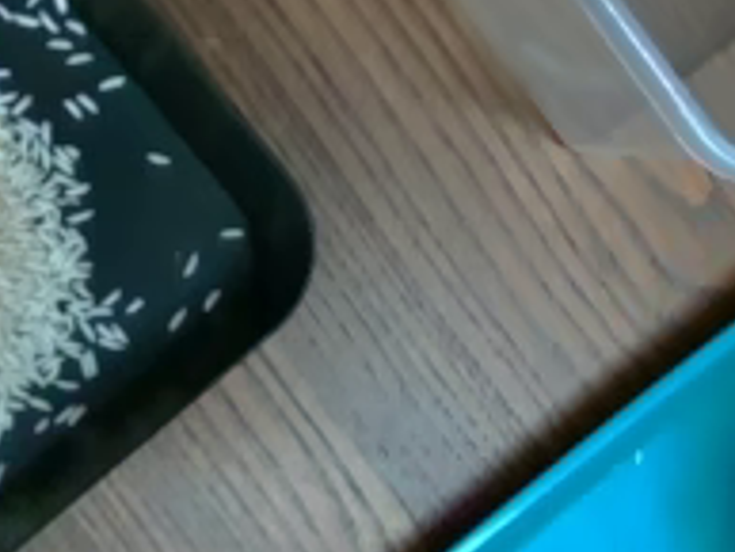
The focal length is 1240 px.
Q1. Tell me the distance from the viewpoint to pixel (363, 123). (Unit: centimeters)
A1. The camera is 32.9 cm from pixel (363, 123).

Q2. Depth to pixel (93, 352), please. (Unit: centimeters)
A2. It's roughly 31.3 cm from the lens.

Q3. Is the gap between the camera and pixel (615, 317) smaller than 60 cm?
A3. yes

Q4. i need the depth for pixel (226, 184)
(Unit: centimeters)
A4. Close to 31.9 cm.

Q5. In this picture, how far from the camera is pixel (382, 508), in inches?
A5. I'd estimate 13.1 in.

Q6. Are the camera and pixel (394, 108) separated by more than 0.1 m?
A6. yes

